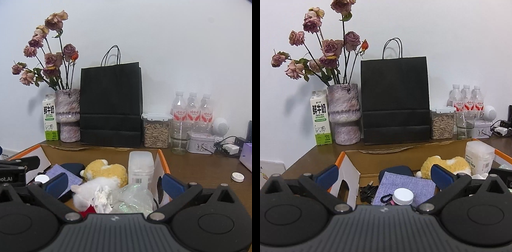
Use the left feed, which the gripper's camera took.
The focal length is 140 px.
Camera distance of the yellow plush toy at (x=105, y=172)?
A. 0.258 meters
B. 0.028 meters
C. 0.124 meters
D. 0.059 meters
A. 0.258 meters
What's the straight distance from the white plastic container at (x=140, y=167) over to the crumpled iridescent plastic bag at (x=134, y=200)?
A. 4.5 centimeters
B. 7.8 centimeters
B. 7.8 centimeters
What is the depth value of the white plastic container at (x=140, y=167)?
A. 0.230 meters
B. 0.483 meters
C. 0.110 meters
A. 0.230 meters
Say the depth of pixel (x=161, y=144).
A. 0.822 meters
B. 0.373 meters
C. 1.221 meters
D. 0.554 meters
D. 0.554 meters
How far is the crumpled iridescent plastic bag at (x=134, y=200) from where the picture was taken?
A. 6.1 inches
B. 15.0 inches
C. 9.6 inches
A. 6.1 inches
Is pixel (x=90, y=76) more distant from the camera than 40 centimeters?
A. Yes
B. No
A. Yes
